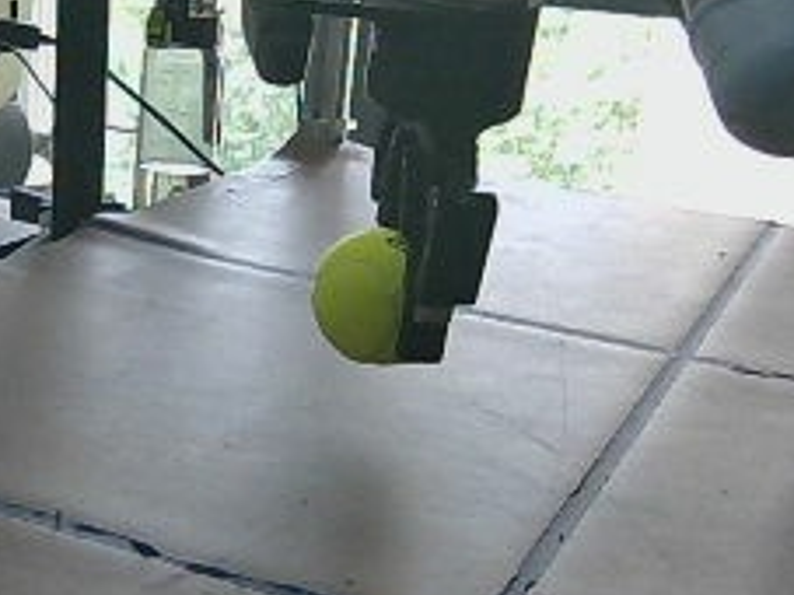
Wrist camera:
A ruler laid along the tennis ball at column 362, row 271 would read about 5.8 cm.
